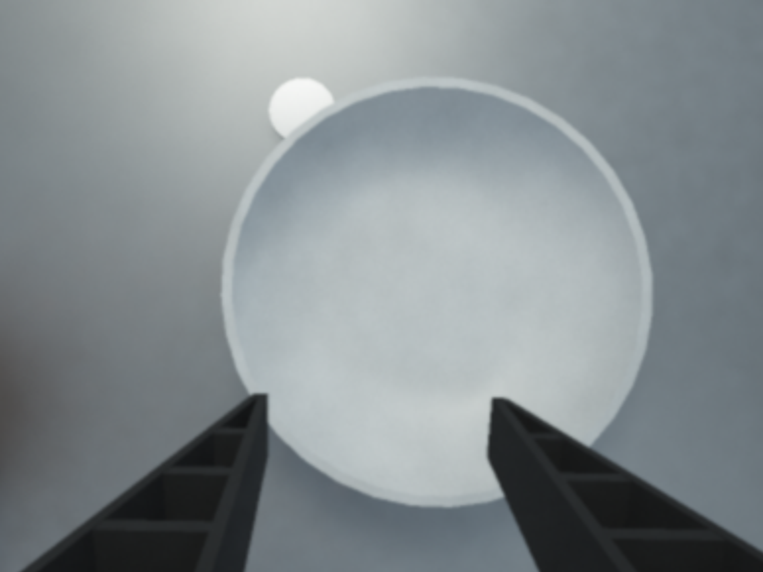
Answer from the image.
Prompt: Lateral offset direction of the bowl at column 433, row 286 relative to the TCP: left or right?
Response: right

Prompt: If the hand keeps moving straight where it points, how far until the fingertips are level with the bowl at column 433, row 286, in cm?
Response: 7.7 centimeters

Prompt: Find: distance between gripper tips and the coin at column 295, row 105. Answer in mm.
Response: 124 millimeters

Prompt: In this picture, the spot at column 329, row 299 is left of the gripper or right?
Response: left

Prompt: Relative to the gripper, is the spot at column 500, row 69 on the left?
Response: no

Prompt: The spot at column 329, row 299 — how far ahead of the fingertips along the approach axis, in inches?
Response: 3.0 inches

